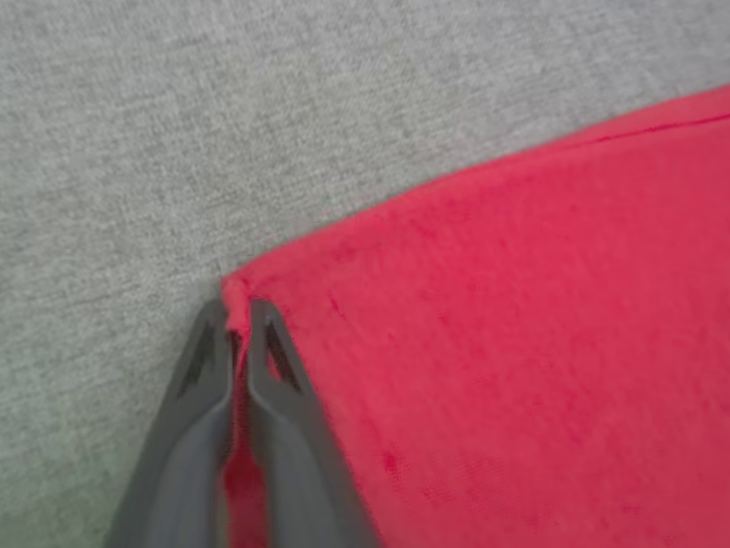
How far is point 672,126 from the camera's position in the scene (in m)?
0.13

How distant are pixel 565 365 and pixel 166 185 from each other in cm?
8.5

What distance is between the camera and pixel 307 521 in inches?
2.40

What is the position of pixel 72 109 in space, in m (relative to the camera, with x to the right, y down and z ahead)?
(-0.055, -0.031, 0.087)

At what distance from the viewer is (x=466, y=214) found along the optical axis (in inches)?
4.33

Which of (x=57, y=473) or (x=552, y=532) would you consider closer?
(x=57, y=473)

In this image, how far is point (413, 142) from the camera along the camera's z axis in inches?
4.24

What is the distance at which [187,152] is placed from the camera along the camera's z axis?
0.303ft

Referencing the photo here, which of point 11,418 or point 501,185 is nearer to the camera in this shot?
point 11,418

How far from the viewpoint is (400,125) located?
0.11m

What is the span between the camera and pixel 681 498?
11.0cm

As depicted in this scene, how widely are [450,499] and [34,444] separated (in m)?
0.07

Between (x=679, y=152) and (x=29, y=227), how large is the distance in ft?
0.46

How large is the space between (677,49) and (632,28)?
1.2 cm

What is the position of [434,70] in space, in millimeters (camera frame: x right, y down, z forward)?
(14, -42, 112)

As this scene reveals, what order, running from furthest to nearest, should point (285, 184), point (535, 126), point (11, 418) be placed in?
point (535, 126) → point (285, 184) → point (11, 418)

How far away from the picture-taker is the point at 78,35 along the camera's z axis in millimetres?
90

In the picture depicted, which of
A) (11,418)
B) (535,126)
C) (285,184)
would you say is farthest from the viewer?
(535,126)

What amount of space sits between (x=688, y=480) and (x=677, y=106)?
81mm

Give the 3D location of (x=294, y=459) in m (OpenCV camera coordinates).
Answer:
(-0.009, 0.025, 0.067)

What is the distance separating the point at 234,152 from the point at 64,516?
7.2cm

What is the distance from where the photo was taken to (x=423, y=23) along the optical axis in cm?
11.4

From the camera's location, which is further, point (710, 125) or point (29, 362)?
point (710, 125)
